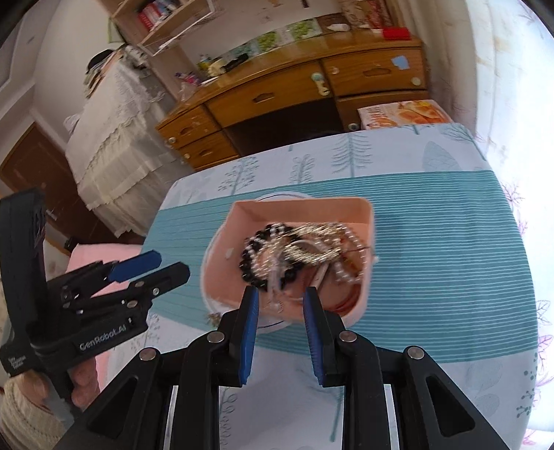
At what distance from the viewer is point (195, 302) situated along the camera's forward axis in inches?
12.36

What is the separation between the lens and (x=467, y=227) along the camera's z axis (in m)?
0.199

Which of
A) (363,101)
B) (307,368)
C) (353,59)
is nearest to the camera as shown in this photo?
(307,368)

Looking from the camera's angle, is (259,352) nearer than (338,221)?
Yes

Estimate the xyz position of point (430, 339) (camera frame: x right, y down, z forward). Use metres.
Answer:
(0.150, 0.108, 0.160)

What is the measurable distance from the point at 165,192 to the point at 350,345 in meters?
1.382

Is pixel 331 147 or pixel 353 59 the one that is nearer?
pixel 331 147

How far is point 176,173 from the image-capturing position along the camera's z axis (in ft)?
3.947

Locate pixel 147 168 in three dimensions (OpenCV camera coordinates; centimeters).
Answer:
(-72.0, -32.9, 109.1)

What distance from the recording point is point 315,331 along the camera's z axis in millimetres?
82

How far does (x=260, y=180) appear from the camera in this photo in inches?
16.01

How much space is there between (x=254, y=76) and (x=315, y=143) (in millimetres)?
520

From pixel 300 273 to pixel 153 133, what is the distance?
1.236 meters

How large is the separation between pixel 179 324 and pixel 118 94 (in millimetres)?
1307

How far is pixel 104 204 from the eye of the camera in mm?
1606

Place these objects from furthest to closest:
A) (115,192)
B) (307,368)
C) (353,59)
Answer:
(115,192)
(353,59)
(307,368)

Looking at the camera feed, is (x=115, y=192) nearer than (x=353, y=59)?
No

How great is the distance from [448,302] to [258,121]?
1.005 metres

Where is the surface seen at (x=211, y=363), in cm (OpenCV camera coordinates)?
(-2.2, 4.6, 6.3)

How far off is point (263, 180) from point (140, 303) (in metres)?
0.319

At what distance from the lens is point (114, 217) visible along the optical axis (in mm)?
1797

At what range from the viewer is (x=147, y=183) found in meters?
1.209

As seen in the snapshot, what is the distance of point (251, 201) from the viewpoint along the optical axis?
30.6 cm
